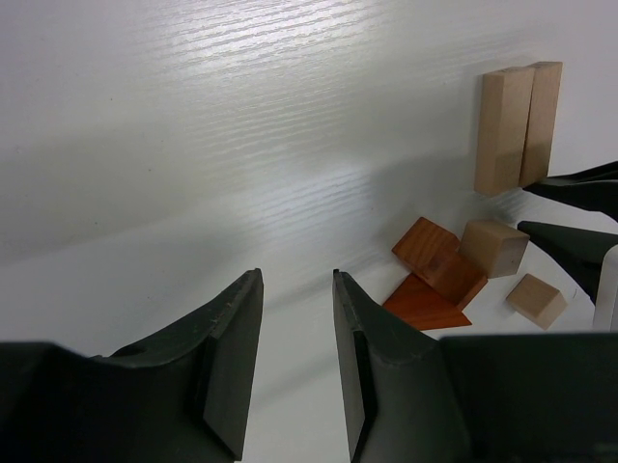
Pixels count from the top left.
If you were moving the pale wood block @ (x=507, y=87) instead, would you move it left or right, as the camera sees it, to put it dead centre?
Left.

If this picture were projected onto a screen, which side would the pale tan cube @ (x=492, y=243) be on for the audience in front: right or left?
Right.

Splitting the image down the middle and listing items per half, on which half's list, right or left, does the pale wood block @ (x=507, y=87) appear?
Right.

